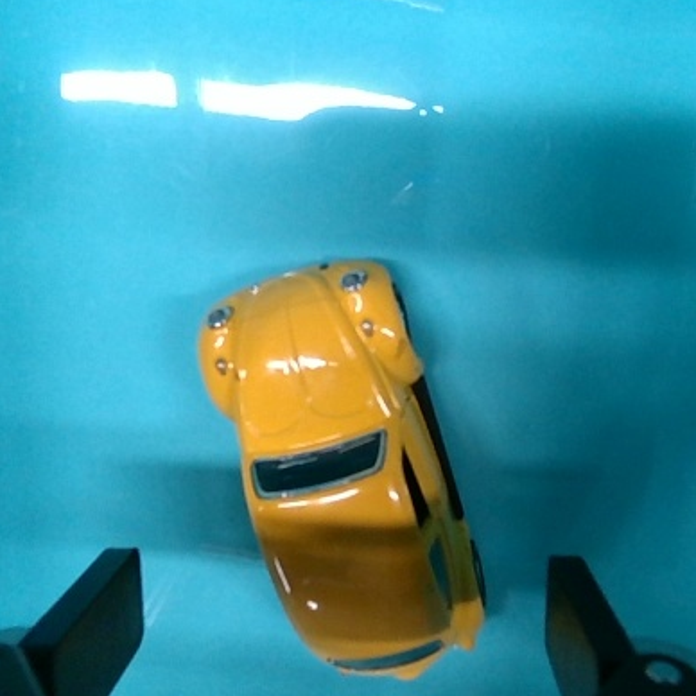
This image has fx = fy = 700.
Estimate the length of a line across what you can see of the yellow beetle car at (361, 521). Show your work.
Real size ≈ 10.1 cm
Edge pixels: (282, 276), (412, 679)
Apparent size = √((412 - 282)² + (679 - 276)²) = 423 px
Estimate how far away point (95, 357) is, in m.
0.18
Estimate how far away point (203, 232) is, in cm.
17.1
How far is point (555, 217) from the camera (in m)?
0.17
